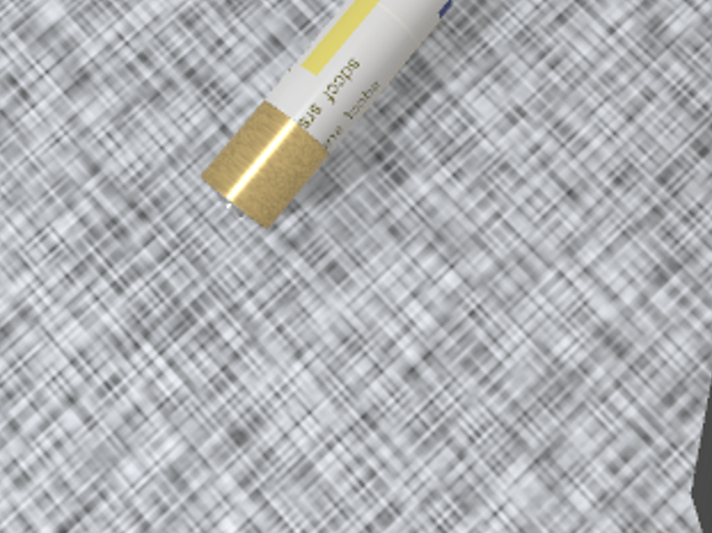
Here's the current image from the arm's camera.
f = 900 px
Tell me the gap between the fingertips and the battery.
Answer: Estimated at 101 millimeters.
